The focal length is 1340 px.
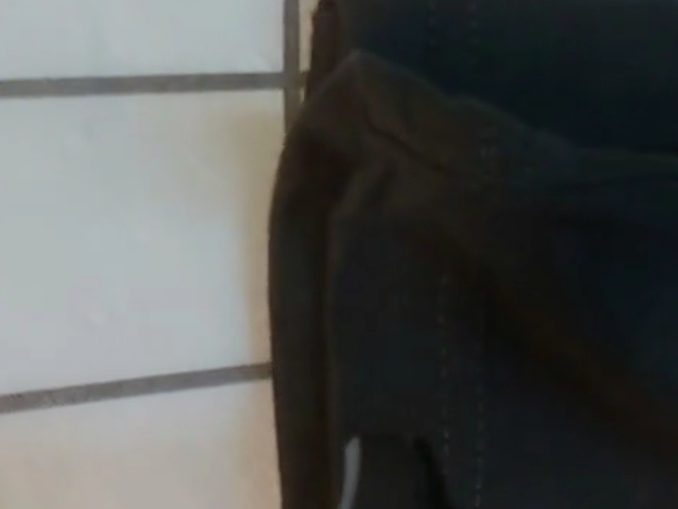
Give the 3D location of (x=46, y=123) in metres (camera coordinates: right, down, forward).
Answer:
(-0.036, -0.016, 0.162)

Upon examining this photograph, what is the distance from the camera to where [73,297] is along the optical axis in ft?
0.539

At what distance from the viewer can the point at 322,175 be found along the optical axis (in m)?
0.171

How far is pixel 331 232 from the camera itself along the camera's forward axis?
172 mm

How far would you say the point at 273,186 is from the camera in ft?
0.560

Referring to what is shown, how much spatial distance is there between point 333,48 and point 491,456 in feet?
0.201

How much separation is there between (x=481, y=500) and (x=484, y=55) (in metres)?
0.062

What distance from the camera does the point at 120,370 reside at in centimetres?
16.8

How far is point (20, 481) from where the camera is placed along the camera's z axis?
162 millimetres

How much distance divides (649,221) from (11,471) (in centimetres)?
9.5

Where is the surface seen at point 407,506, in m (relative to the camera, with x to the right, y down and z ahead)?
(0.005, 0.019, 0.102)

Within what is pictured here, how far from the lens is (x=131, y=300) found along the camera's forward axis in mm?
168

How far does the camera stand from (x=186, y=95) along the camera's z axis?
16.9 centimetres

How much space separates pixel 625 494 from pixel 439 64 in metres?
0.071

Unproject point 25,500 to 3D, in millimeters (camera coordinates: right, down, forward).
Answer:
(-38, 30, 163)

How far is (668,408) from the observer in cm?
20.2

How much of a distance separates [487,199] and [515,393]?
0.099 ft
